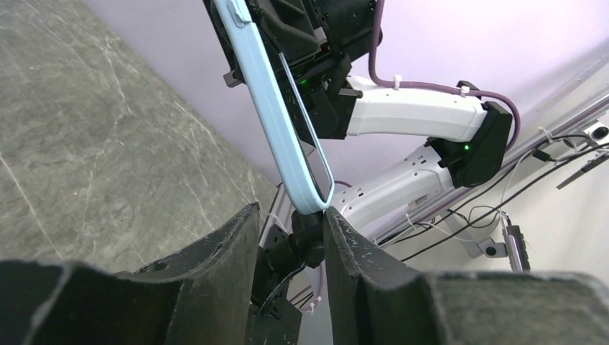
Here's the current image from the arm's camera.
| the spot at (454,257)/the spot at (276,258) closer to camera | spot at (276,258) |
| distant one of the spot at (376,118), the spot at (335,295) | spot at (376,118) |
| nearer of the spot at (28,195) and the spot at (505,133) | spot at (28,195) |
| the spot at (574,239) depth (from camera) (millimetres) | 999 |
